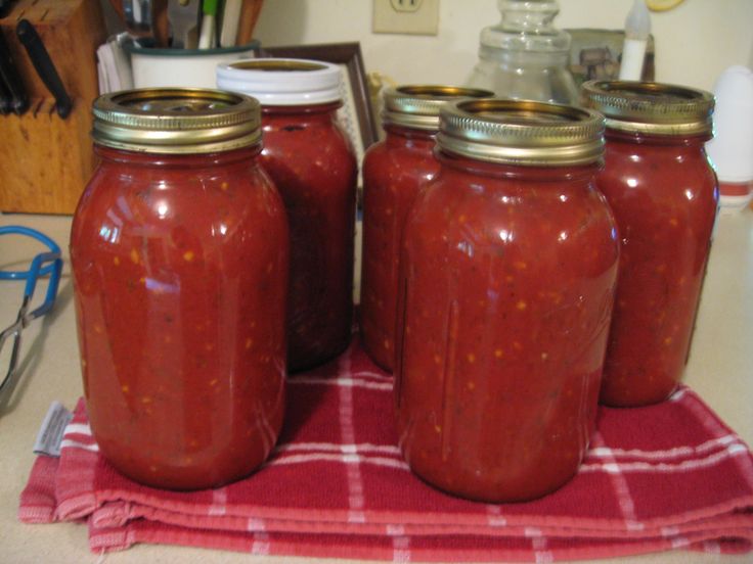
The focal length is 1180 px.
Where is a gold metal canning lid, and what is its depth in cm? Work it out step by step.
Location: (176, 121)
Endpoints: (94, 121), (260, 121)
Size in the image = 260 - 94 = 166 px
Physical size ~ 7.3 cm
Depth = focal length * physical size / size in the image = 1180 * 7.3 / 166 = 51.9 cm
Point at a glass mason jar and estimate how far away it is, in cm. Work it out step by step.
Location: (505, 301)
Endpoints: (487, 501), (524, 102)
Size in the image = sqrt((524 - 487)**2 + (501 - 102)**2) = 401 px
Physical size ~ 18.3 cm
Depth = focal length * physical size / size in the image = 1180 * 18.3 / 401 = 53.9 cm
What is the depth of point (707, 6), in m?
0.950
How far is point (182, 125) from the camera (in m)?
0.508
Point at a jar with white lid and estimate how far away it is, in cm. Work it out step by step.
Location: (309, 193)
Endpoints: (288, 58), (330, 356)
Size in the image = sqrt((330 - 288)**2 + (356 - 58)**2) = 301 px
Physical size ~ 16.6 cm
Depth = focal length * physical size / size in the image = 1180 * 16.6 / 301 = 65.1 cm
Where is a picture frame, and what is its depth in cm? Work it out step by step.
Location: (351, 87)
Endpoints: (313, 44), (378, 138)
Size in the image = sqrt((378 - 313)**2 + (138 - 44)**2) = 114 px
Physical size ~ 9.0 cm
Depth = focal length * physical size / size in the image = 1180 * 9.0 / 114 = 93.2 cm
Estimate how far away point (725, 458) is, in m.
0.593
